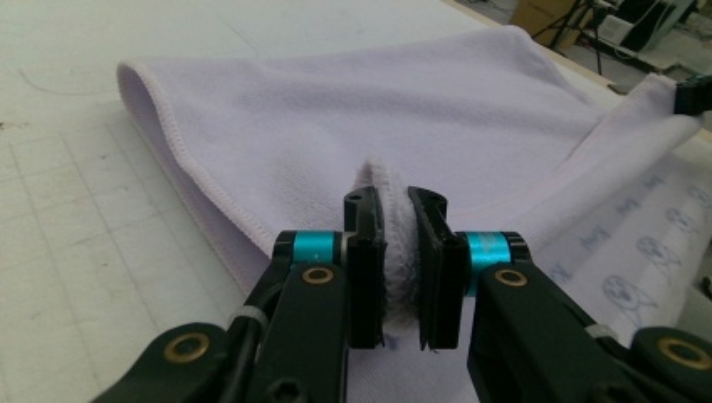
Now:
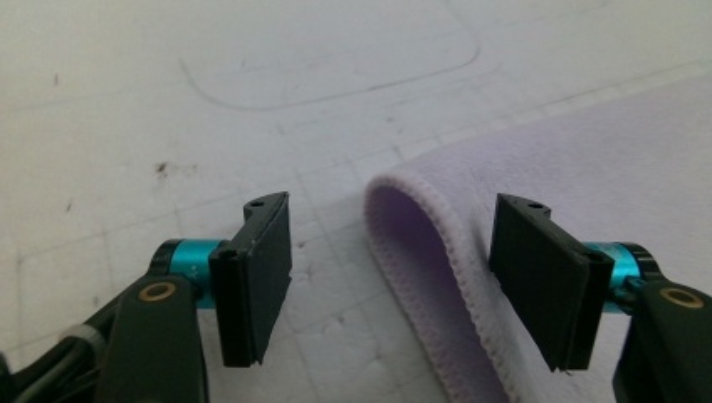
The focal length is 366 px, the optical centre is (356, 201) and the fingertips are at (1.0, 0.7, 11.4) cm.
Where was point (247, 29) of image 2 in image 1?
[77, 52]
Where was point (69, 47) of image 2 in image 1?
out of view
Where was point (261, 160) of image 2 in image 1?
[79, 119]
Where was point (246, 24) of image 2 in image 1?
[76, 49]
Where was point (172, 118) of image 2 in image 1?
[9, 99]
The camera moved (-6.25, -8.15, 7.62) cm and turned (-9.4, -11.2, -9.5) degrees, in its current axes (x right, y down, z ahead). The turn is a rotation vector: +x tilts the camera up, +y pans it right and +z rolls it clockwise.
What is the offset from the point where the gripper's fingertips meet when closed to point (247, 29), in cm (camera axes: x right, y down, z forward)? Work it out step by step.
In image 1: (77, 52)
Lens distortion: small
With the camera's turn undone = (77, 52) rotated by (9.4, 11.2, 9.5) degrees = (189, -40)
Disparity in y = -40 - 29 = -69 px
Pixels from centre = -40 - 201 = -241 px
Depth = (focal length * move down - pixels from centre * move ahead) / disparity = (366 * (-8.15) - (-241) * 7.62) / (-69) = (-2982.9 - (-1836.42)) / (-69) = -1146.48 / (-69) = 16.6 cm
Right of the camera = (x - centre x) * depth / focal length = (247 - 356) * 16.6 / 366 = -4.9 cm
Down from the camera = (y - centre y) * depth / focal length = (29 - 201) * 16.6 / 366 = -7.8 cm
Offset = (right, down, depth) - fingertips = (-4.9, -7.8, 16.6) - (1.0, 0.7, 11.4) = (-5.9, -8.5, 5.2) cm
Between the fingers? no
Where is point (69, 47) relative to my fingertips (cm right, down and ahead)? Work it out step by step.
In image 1: out of view, so can't triangulate
Depth by eye ~ 14.0 cm
Right of the camera ~ -11.1 cm
Down from the camera ~ -6.0 cm
Offset = (right, down, depth) - fingertips = (-11.1, -6.0, 14.0) - (1.0, 0.7, 11.4) = (-12.1, -6.7, 2.6) cm
Between the fingers? no
